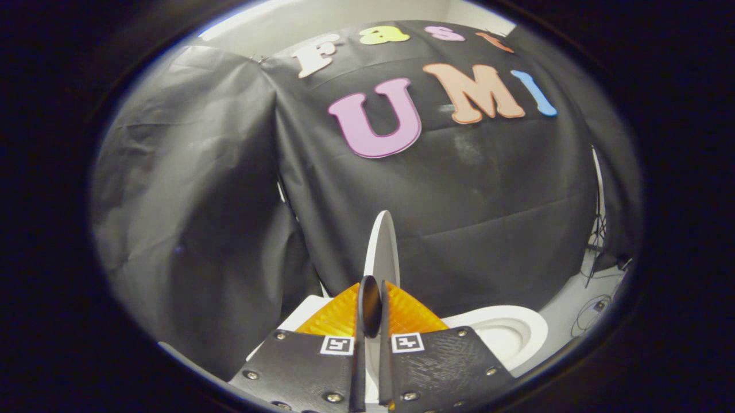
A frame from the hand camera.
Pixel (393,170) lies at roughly 24.3 inches from the camera.
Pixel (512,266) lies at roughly 21.5 inches from the camera.
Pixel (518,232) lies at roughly 20.9 inches from the camera.
